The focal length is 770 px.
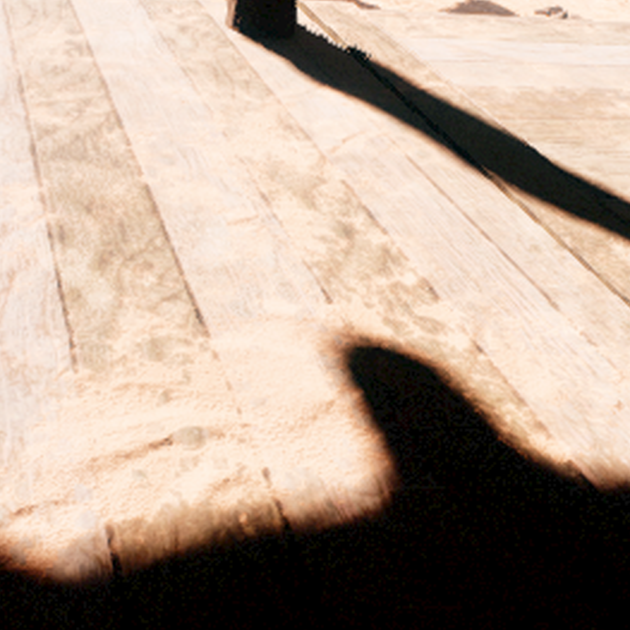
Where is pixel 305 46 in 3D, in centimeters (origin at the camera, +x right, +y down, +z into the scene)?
(-5, -102, 297)

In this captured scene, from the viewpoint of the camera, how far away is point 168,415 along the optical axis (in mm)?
1241

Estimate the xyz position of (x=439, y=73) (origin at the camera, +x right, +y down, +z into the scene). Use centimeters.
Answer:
(44, -88, 291)

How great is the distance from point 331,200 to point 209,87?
754 millimetres

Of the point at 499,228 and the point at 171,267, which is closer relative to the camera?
the point at 171,267

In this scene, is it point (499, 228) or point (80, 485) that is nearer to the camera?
point (80, 485)

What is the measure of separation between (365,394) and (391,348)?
0.17m

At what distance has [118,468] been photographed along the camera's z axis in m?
1.13

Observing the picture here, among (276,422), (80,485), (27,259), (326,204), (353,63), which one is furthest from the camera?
(353,63)

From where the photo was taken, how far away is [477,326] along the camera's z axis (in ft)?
5.39

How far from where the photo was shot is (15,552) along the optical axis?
987 mm

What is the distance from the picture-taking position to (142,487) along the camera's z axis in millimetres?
1113

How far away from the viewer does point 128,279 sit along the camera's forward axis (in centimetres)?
153

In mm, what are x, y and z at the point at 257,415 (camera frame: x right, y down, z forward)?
(-101, 171, 1279)

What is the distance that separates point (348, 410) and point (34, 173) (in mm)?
1022

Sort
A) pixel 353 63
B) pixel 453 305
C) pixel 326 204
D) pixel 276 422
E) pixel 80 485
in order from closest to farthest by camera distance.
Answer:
1. pixel 80 485
2. pixel 276 422
3. pixel 453 305
4. pixel 326 204
5. pixel 353 63

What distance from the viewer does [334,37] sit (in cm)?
311

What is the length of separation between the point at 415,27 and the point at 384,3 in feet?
14.8

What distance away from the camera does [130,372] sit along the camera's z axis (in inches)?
51.5

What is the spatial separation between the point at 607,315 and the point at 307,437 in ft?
2.80

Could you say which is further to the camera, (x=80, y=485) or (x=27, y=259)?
(x=27, y=259)

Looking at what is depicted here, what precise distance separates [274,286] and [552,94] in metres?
1.86

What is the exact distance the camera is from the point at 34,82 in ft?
7.42
